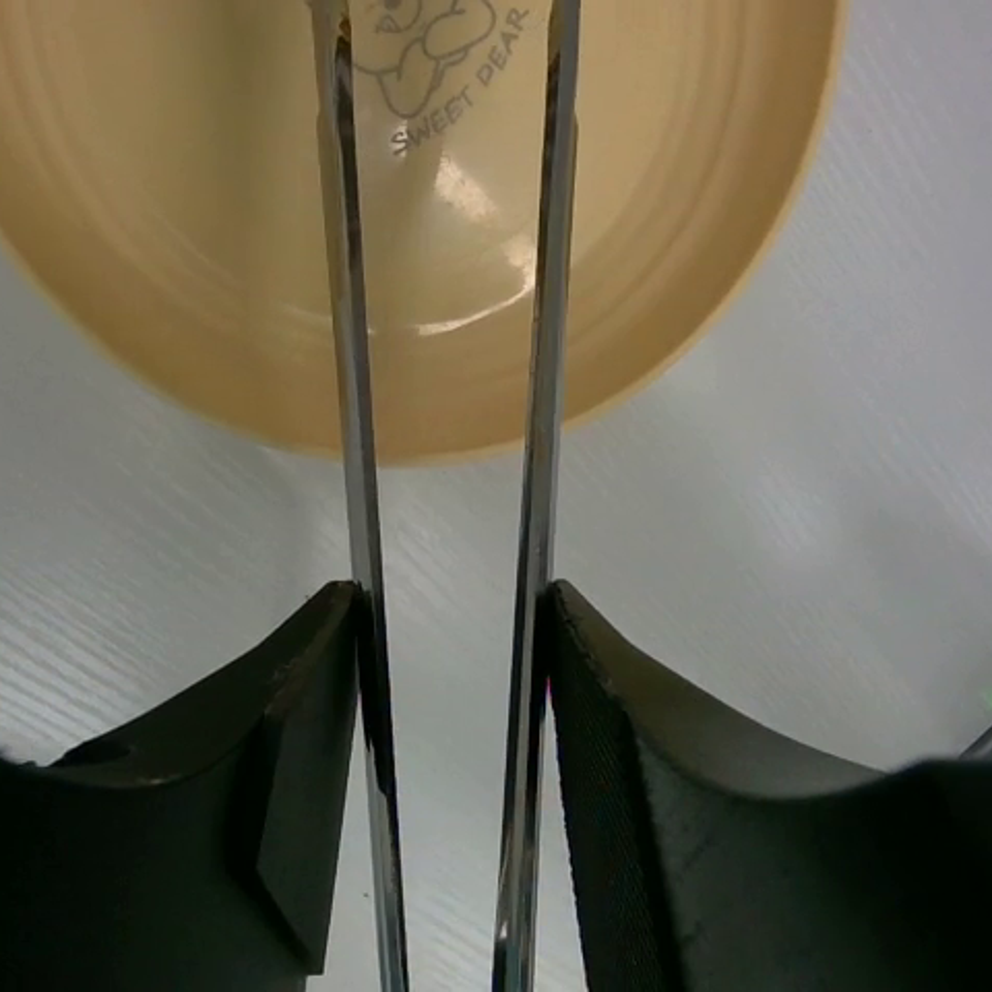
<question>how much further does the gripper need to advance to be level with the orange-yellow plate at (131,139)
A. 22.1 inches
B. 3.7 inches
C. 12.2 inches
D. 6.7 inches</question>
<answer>B. 3.7 inches</answer>
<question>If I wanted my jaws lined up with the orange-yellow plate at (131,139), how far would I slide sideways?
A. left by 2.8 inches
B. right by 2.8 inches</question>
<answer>A. left by 2.8 inches</answer>
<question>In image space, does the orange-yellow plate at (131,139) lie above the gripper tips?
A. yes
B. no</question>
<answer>A. yes</answer>
